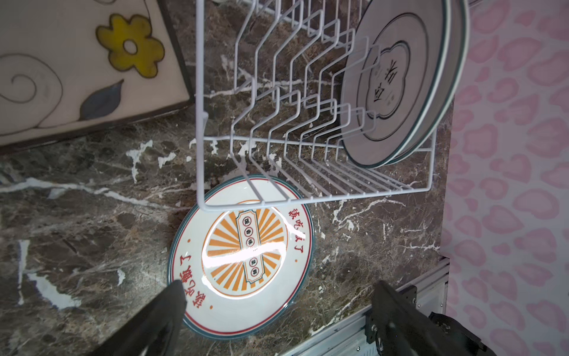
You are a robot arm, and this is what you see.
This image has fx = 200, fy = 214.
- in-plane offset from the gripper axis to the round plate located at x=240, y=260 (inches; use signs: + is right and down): [-2.0, 5.0]
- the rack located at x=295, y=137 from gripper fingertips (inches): 9.5
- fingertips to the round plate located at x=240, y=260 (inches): 7.4
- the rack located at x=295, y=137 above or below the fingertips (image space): above
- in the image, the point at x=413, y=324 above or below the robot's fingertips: below
